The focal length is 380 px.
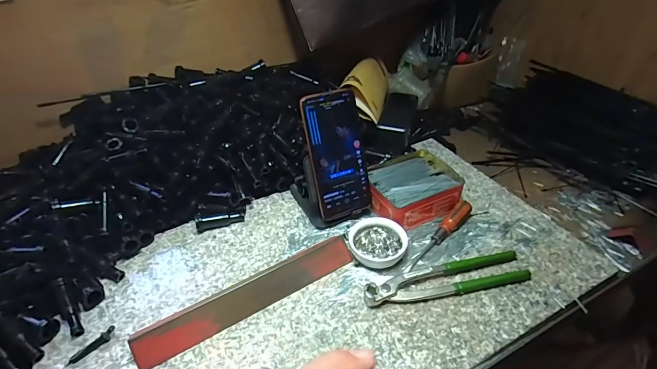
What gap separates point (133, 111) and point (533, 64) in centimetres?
82.1

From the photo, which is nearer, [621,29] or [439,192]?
[439,192]

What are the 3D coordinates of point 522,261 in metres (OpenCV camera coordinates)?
(0.249, 0.099, 0.485)

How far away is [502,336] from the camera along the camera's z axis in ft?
1.33

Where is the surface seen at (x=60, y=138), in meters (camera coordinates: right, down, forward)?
(-0.457, -0.079, 0.643)

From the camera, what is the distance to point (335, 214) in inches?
20.61

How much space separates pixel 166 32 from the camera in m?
0.63

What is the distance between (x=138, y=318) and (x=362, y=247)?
28.2cm

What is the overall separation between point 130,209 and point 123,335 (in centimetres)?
17.7

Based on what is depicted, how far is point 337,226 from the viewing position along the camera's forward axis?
1.771 ft

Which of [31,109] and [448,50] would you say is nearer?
[31,109]

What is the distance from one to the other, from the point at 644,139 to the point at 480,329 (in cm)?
45.7

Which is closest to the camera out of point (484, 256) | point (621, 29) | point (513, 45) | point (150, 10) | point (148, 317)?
point (148, 317)

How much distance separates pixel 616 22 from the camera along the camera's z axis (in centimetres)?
71.7

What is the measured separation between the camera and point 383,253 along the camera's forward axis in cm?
48.5

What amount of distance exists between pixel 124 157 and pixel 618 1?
0.89 metres

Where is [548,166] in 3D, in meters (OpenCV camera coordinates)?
(0.392, -0.032, 0.674)

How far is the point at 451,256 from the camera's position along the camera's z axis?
492 mm

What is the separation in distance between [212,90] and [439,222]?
0.42 meters

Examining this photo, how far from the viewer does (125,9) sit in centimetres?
58.5

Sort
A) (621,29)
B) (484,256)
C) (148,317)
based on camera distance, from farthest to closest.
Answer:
(621,29) → (484,256) → (148,317)

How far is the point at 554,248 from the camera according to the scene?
1.643ft

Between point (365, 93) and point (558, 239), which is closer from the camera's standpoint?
point (558, 239)
